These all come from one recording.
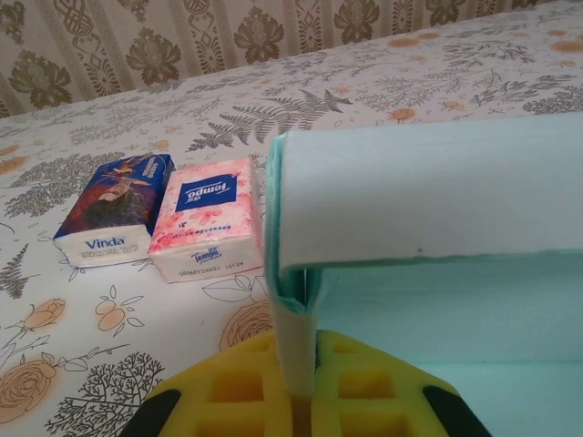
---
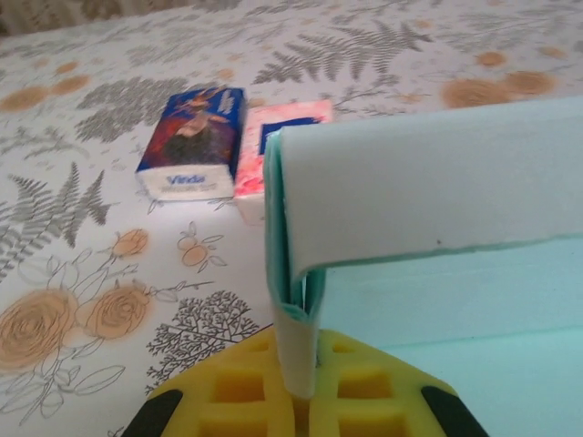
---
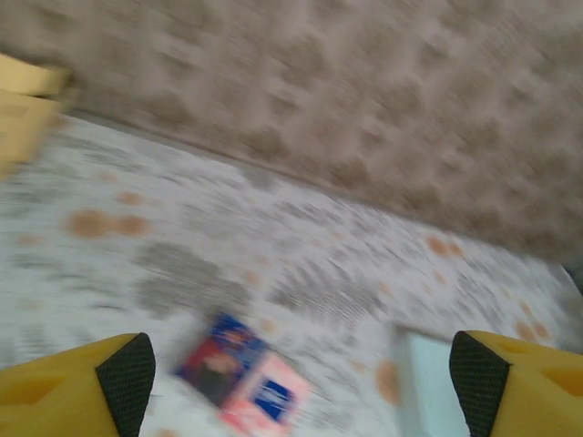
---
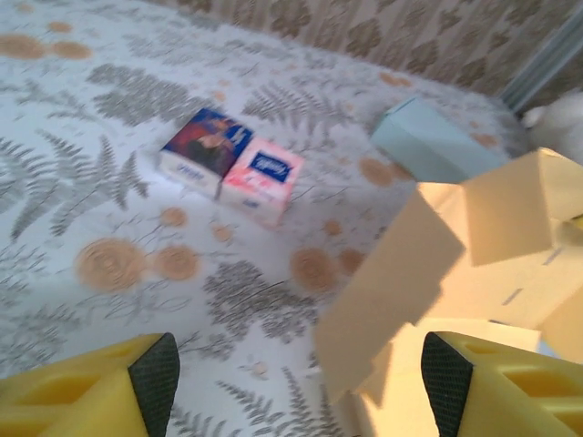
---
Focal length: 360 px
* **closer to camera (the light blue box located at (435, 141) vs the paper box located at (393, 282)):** the paper box
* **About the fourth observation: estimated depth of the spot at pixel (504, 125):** 0.683 m
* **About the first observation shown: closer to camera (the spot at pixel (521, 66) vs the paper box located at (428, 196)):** the paper box located at (428, 196)
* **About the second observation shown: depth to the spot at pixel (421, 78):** 0.263 m
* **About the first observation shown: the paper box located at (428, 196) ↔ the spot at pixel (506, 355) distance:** 0.104 m
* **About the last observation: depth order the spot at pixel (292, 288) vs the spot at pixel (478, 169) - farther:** the spot at pixel (478, 169)
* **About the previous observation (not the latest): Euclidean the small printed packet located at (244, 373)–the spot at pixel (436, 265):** 0.367 m
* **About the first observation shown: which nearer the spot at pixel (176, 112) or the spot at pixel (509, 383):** the spot at pixel (509, 383)
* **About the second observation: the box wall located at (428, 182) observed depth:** 0.055 m
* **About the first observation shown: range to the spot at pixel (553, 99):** 0.290 m
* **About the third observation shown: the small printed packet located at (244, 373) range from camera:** 0.306 m
